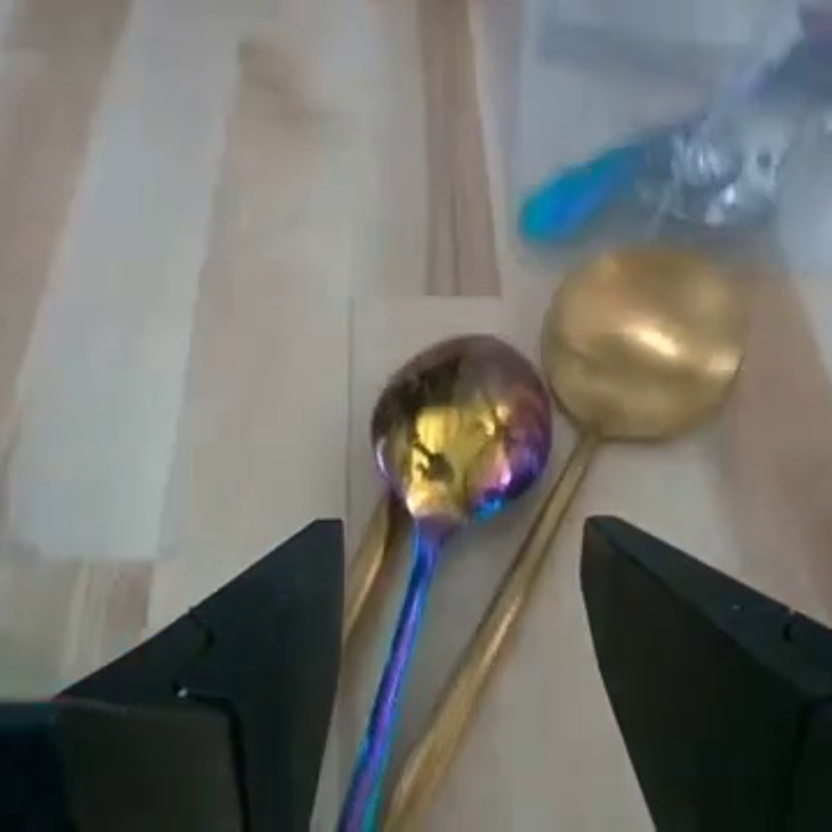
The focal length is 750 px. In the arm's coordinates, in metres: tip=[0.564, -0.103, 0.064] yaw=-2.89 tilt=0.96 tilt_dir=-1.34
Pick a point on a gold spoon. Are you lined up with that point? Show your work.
Gold spoon: at (645, 315)
Going straight down, the gripper lands at: (448, 680)
Error right in the image ≈ 0.050 m
Error up in the image ≈ 0.080 m
Image right, in the arm's axes = (cos(yaw), sin(yaw)) = (cos(-2.89), sin(-2.89)) = (-0.969, -0.249)
Image up, in the arm's axes = (-sin(yaw), cos(yaw)) = (0.249, -0.969)
Move = error right × image right + error up × image up = 0.050 × (-0.969, -0.249) + 0.080 × (0.249, -0.969) = (-0.029, -0.090) m
Goal = tip + move = (0.564, -0.103) + (-0.029, -0.090) = (0.535, -0.193) m
Distance to move = √((-0.029)² + (-0.090)²) = 0.095 m
Lined up (within 0.02 m)? 0.095 ≥ 0.02, so no
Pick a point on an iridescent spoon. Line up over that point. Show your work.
Iridescent spoon: at (461, 417)
Going straight down, the gripper lands at: (448, 680)
Error right in the image ≈ 0.003 m
Error up in the image ≈ 0.056 m
Image right, in the arm's axes = (cos(yaw), sin(yaw)) = (cos(-2.89), sin(-2.89)) = (-0.969, -0.249)
Image up, in the arm's axes = (-sin(yaw), cos(yaw)) = (0.249, -0.969)
Move = error right × image right + error up × image up = 0.003 × (-0.969, -0.249) + 0.056 × (0.249, -0.969) = (0.011, -0.055) m
Goal = tip + move = (0.564, -0.103) + (0.011, -0.055) = (0.575, -0.158) m
Distance to move = √(0.011² + (-0.055)²) = 0.056 m
Lined up before the move (within 0.02 m)? 0.056 ≥ 0.02, so no
